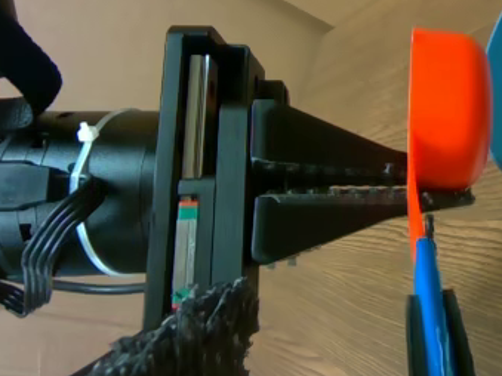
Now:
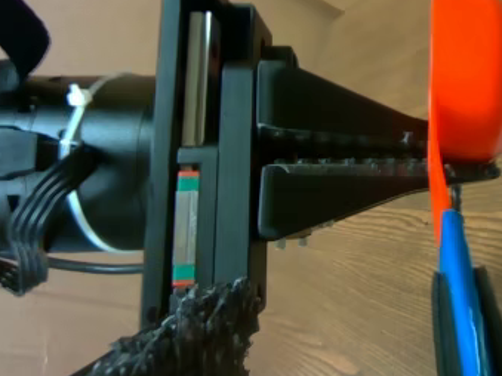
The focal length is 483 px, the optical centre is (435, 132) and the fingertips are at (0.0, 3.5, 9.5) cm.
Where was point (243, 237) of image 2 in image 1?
[237, 262]
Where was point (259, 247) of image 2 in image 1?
[252, 270]
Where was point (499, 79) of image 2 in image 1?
[472, 114]
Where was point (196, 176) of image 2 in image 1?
[195, 206]
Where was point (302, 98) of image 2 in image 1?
[292, 133]
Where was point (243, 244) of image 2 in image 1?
[237, 268]
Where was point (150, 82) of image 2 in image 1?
[152, 117]
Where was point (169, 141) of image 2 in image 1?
[170, 174]
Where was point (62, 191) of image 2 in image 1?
[74, 221]
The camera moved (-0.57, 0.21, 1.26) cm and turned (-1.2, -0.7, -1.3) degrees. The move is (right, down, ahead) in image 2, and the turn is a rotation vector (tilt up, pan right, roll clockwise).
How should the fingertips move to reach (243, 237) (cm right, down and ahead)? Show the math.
Same point in image 1: (237, 262)
Lens distortion: small
Without the rotation = (237, 262) rotated by (1.2, 0.7, 1.3) degrees = (242, 246)
Disparity in y = 246 - 237 = 9 px, too small to triangulate
Depth: about 12.5 cm
Right of the camera = (x - centre x) * depth / focal length = (243 - 435) * 12.5 / 483 = -5.0 cm
Down from the camera = (y - centre y) * depth / focal length = (237 - 132) * 12.5 / 483 = 2.7 cm
From the fingertips = (right, down, depth) - fingertips = (-5.0, 2.7, 12.5) - (0.0, 3.5, 9.5) = (-5.0, -0.8, 3.0) cm
Is that point where the fingertips would close? no
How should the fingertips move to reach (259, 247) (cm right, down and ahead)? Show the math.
Same point in image 1: (252, 270)
Lens distortion: small
Without the rotation = (252, 270) rotated by (1.2, 0.7, 1.3) degrees = (257, 254)
Disparity in y = 254 - 247 = 7 px, too small to triangulate
Depth: about 13.3 cm
Right of the camera = (x - centre x) * depth / focal length = (259 - 435) * 13.3 / 483 = -4.8 cm
Down from the camera = (y - centre y) * depth / focal length = (247 - 132) * 13.3 / 483 = 3.2 cm
From the fingertips = (right, down, depth) - fingertips = (-4.8, 3.2, 13.3) - (0.0, 3.5, 9.5) = (-4.8, -0.3, 3.8) cm
Is that point where the fingertips would close? no
